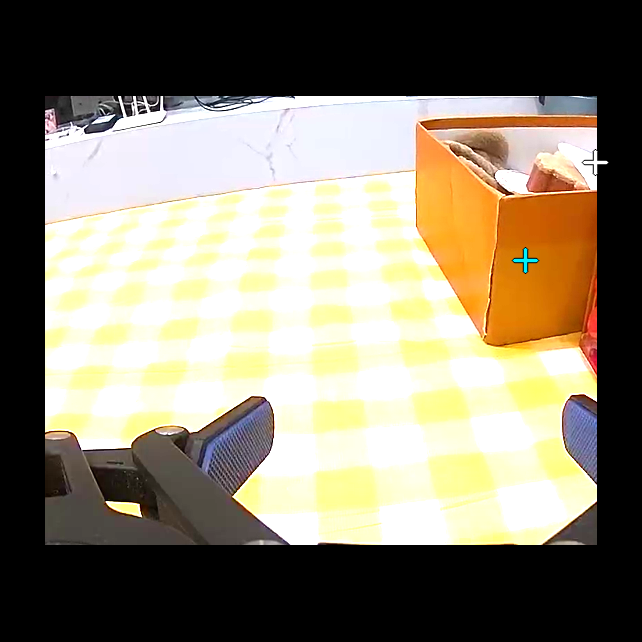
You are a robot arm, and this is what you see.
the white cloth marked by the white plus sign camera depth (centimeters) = 39
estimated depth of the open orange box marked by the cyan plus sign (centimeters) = 31
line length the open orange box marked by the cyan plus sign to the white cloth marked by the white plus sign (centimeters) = 16
